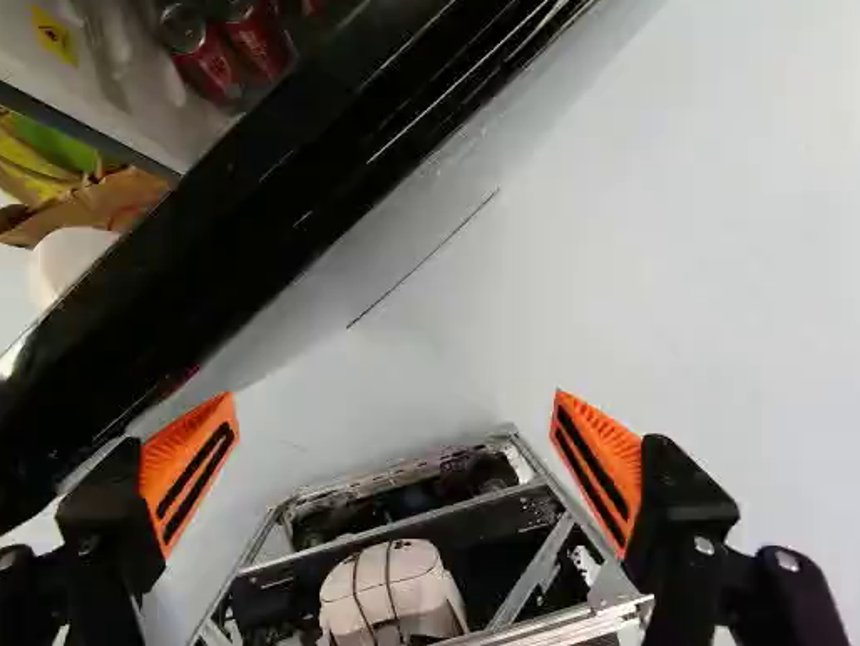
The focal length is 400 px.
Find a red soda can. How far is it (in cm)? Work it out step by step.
Pixel: (251, 30)
Edge pixels: (227, 38), (269, 12)
Span in the image = sqrt((269 - 227)^2 + (38 - 12)^2) = 49 px
Physical span ≈ 5.1 cm
Distance = focal length * physical span / span in the image = 400 * 5.1 / 49 = 41.6 cm
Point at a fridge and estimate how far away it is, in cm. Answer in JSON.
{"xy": [51, 46], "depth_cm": 24.5}
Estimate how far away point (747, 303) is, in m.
0.880
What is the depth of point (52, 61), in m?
0.244
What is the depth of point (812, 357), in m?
0.880
